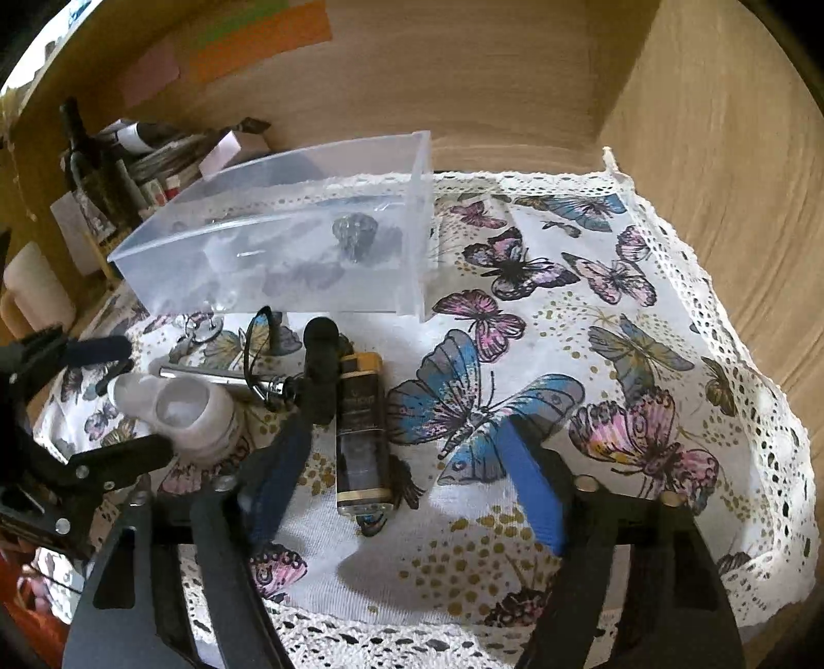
The black lighter is approximately 2.1 centimetres in width.
The distance from the camera to the butterfly-print cloth comes out to 16.4 centimetres.
The range from the camera to the black lighter is 11.4 centimetres.
